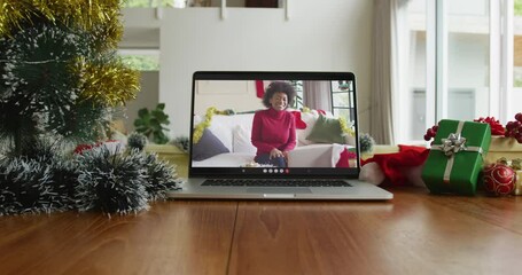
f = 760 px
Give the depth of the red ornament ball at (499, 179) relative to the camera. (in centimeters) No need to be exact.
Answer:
140 centimeters
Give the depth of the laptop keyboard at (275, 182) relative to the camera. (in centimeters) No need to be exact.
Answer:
147 centimeters
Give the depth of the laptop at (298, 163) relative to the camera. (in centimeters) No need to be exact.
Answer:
150 centimeters
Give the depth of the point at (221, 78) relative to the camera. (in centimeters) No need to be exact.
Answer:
158 centimeters
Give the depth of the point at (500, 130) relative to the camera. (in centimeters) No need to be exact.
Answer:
154 centimeters
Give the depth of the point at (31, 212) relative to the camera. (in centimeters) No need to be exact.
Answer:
118 centimeters
